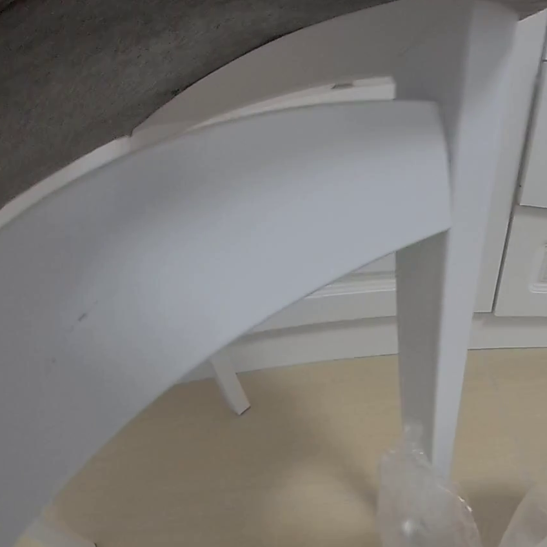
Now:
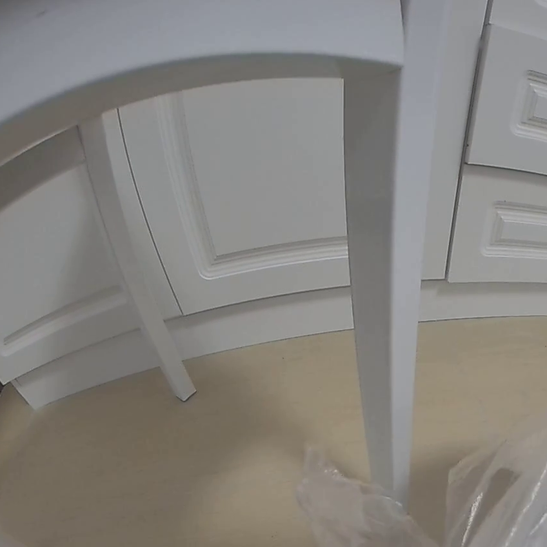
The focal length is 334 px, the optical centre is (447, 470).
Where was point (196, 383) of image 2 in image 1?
[250, 397]
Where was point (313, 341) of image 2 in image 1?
[362, 364]
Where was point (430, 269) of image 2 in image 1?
[479, 303]
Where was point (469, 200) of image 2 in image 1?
[519, 240]
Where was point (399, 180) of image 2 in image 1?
[444, 325]
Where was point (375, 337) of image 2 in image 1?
[419, 431]
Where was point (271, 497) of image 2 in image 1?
[316, 516]
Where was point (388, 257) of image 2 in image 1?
[433, 382]
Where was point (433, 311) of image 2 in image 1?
[479, 340]
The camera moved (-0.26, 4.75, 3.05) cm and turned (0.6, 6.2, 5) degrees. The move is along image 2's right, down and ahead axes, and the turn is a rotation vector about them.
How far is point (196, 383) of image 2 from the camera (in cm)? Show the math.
In image 1: (250, 397)
Lens distortion: too large to triangulate
Estimated depth ≈ 42.5 cm
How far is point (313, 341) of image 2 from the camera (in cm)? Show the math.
In image 1: (362, 364)
Lens distortion: too large to triangulate
Estimated depth ≈ 49.7 cm
